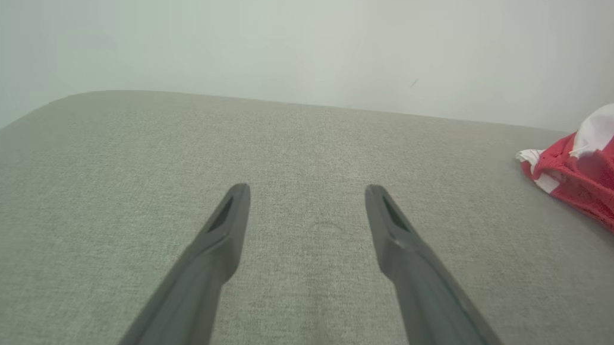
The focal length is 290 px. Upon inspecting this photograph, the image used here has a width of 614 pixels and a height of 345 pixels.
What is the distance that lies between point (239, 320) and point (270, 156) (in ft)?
0.508

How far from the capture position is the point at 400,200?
24.1 centimetres

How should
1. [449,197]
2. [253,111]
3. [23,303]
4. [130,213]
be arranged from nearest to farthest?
[23,303]
[130,213]
[449,197]
[253,111]

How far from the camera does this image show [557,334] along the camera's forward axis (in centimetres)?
16.7

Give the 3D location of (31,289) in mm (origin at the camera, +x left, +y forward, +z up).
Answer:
(162, 152, -69)

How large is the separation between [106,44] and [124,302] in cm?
56.0

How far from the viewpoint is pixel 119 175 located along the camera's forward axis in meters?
0.235

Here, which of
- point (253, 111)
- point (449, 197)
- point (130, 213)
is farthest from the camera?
point (253, 111)

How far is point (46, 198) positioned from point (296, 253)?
0.653ft

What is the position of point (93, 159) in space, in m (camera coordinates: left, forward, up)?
(0.195, 0.251, 0.012)

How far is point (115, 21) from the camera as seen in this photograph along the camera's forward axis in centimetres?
50.3

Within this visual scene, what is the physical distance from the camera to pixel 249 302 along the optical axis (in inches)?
6.36

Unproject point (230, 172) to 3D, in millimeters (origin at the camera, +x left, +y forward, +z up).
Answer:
(67, 248, 0)

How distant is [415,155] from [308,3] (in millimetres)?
358

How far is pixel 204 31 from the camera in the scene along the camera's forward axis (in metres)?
0.521

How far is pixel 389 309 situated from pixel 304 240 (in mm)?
68

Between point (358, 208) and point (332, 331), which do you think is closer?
point (332, 331)

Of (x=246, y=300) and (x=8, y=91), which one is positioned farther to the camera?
(x=8, y=91)

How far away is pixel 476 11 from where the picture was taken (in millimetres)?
522

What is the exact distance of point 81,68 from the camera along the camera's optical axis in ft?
1.781

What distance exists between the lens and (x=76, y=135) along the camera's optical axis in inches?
11.29

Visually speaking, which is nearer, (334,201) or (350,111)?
(334,201)

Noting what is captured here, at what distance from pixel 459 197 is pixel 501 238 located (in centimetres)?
4.6
